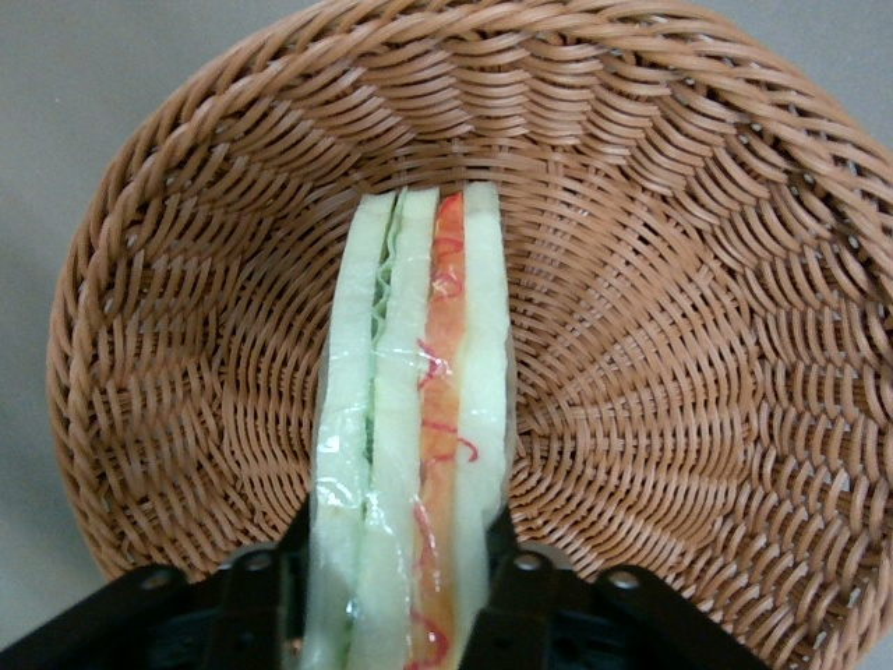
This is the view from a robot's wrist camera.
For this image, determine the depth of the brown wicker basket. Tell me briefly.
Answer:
7.6 in, roughly.
